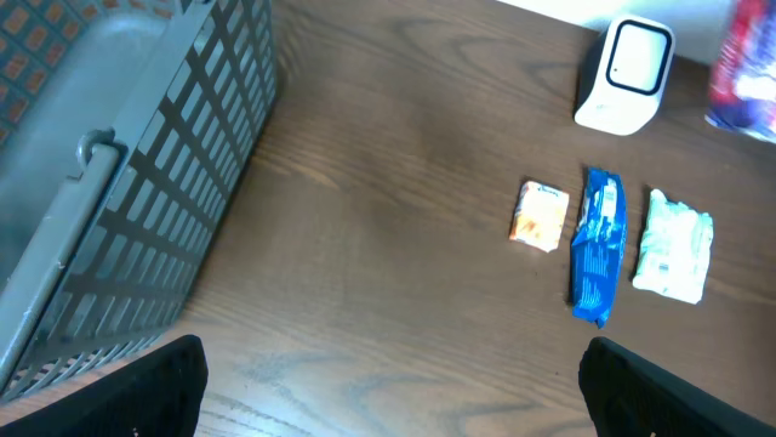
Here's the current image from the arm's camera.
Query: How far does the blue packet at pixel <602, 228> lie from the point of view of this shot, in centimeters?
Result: 47.3cm
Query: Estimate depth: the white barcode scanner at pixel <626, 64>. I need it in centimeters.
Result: 48.2cm
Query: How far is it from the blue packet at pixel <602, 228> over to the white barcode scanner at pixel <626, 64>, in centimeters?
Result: 20.6cm
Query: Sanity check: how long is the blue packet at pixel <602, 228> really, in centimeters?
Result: 18.2cm
